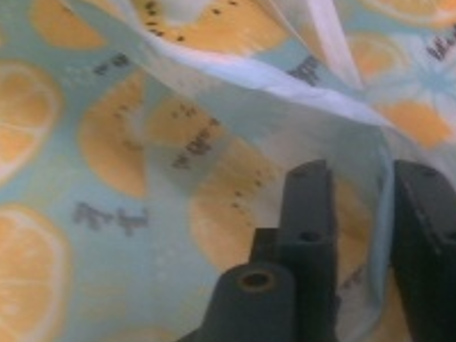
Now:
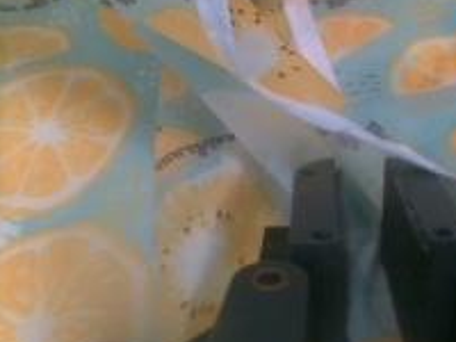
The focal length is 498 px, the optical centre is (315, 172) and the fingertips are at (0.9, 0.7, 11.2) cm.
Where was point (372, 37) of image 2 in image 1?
[283, 37]
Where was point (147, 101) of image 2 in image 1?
[73, 96]
